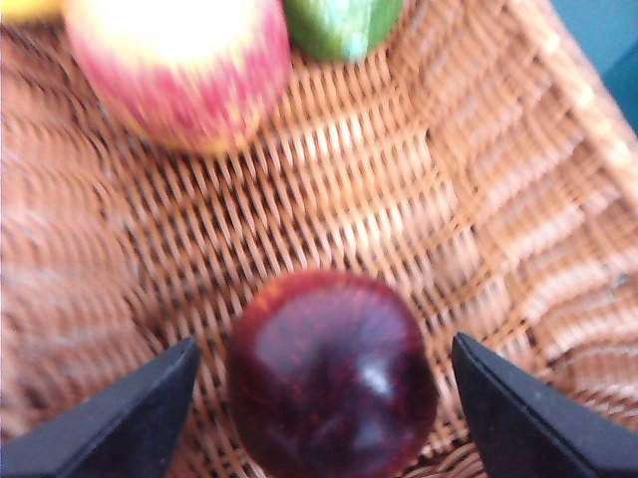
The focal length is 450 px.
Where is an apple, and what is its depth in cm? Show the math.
Position in the image: (333, 390)
Edge pixels: (228, 374), (431, 374)
Apparent size = 431 − 228 = 203 px
Physical size ≈ 5.5 cm
Depth = focal length × physical size ÷ apparent size = 450 × 5.5 ÷ 203 = 12.2 cm
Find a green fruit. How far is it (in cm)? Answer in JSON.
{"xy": [329, 29], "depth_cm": 16.3}
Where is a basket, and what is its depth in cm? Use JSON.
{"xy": [457, 166], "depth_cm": 18.4}
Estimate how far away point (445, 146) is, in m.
0.187
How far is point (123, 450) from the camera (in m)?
0.087
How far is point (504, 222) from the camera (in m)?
0.171
